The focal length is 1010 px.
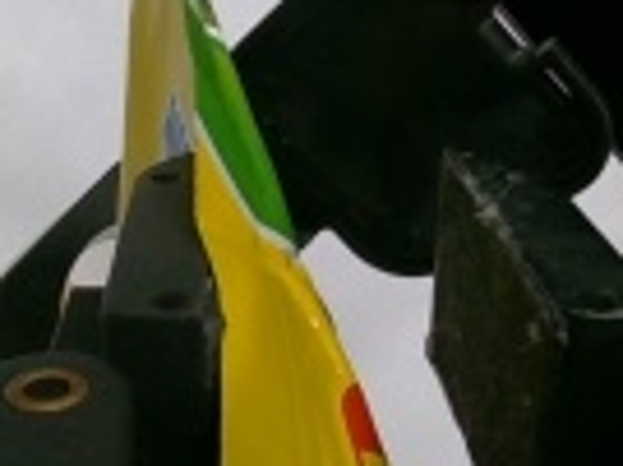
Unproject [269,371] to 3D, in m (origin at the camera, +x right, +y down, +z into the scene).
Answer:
(-0.004, 0.011, 0.083)

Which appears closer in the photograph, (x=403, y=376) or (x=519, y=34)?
(x=519, y=34)

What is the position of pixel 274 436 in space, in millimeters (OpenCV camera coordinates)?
(-3, 16, 79)

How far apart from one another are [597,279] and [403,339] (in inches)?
11.55

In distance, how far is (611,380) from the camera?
0.264ft

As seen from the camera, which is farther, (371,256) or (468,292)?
(371,256)

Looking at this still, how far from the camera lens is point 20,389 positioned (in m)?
0.073

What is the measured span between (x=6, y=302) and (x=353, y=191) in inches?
3.36

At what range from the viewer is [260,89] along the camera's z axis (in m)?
0.236

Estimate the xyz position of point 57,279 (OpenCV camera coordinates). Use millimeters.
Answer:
(-54, 10, 209)

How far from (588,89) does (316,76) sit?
0.059m

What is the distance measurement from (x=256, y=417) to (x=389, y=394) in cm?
28.6

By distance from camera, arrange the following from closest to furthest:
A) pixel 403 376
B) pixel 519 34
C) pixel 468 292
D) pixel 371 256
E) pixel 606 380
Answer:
1. pixel 606 380
2. pixel 468 292
3. pixel 519 34
4. pixel 371 256
5. pixel 403 376

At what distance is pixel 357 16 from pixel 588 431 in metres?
0.149

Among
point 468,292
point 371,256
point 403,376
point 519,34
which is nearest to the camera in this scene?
point 468,292

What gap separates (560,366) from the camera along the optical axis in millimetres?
80

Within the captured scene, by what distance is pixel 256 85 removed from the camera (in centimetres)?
23.6

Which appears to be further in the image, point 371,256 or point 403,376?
point 403,376

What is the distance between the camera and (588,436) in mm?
82

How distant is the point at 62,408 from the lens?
0.072 metres

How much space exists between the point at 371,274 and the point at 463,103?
165 mm

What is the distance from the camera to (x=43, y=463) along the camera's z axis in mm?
65

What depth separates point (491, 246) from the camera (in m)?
0.094
